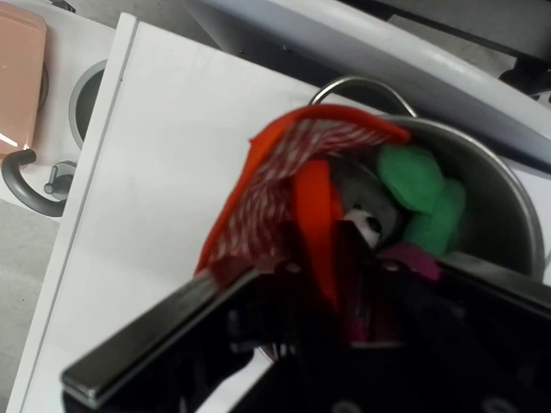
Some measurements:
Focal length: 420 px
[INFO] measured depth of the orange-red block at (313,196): 17 cm
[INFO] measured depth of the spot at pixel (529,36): 33 cm
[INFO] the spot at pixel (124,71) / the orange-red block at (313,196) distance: 13 cm
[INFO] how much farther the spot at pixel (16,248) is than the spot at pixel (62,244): 89 cm
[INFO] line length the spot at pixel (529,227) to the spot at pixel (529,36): 22 cm
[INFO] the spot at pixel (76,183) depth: 23 cm
